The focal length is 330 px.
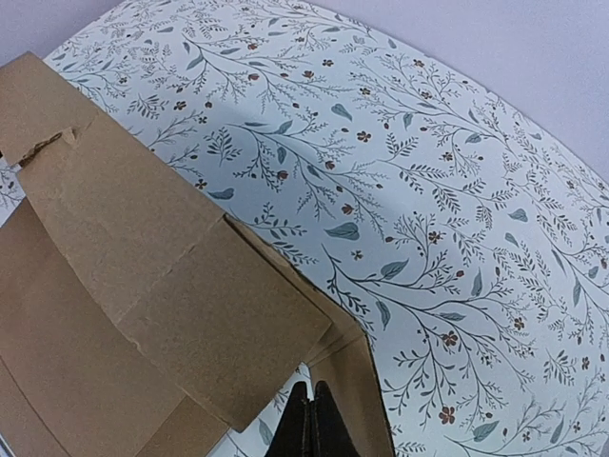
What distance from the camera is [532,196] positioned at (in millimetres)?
355

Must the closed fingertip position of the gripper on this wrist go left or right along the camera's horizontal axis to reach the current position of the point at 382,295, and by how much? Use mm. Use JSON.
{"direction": "right", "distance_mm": 71}

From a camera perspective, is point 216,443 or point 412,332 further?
point 412,332

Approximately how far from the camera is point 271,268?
0.363 feet

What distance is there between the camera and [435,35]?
0.421 meters

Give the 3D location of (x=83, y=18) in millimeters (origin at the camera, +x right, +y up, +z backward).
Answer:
(-481, 449, -485)

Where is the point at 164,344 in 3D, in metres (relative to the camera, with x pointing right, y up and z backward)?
(-0.046, -0.038, -0.093)

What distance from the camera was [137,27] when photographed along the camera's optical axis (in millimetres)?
460

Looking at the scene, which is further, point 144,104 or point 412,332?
point 144,104

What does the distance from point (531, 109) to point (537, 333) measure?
0.342 m

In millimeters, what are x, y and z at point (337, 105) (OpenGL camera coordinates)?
(40, 153, -389)

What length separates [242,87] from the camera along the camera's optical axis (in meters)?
0.394

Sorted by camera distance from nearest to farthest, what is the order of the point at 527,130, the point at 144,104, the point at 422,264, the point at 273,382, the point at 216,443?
the point at 273,382 < the point at 216,443 < the point at 422,264 < the point at 144,104 < the point at 527,130

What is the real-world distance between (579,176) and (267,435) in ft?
1.802

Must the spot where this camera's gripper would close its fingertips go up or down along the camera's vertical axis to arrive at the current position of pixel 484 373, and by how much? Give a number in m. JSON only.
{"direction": "down", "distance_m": 0.094}

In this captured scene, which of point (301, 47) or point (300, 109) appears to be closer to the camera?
point (300, 109)

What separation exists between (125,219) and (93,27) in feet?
2.109

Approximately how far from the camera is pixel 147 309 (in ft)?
0.317

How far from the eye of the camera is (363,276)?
303 millimetres

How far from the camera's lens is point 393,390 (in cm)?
26.1

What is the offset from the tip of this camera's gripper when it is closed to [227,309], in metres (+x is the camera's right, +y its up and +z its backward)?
(-0.027, 0.025, -0.009)

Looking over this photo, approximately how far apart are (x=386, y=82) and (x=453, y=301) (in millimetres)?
302

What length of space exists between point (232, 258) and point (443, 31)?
491 mm

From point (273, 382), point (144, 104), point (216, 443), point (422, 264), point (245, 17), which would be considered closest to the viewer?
point (273, 382)

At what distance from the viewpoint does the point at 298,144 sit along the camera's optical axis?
360mm

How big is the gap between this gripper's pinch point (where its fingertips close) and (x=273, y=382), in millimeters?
12

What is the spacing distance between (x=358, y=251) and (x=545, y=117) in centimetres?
39.1
